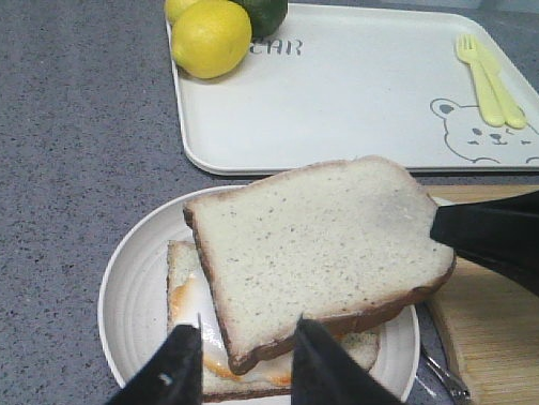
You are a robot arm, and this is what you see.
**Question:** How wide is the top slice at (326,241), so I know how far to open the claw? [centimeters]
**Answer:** 13.3 centimeters

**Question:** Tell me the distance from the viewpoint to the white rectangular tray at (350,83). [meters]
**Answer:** 0.537 meters

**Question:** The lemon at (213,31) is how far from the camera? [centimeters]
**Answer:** 46.4 centimeters

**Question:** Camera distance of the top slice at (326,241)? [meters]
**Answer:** 0.300 meters

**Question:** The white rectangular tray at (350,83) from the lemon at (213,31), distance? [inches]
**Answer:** 6.1 inches

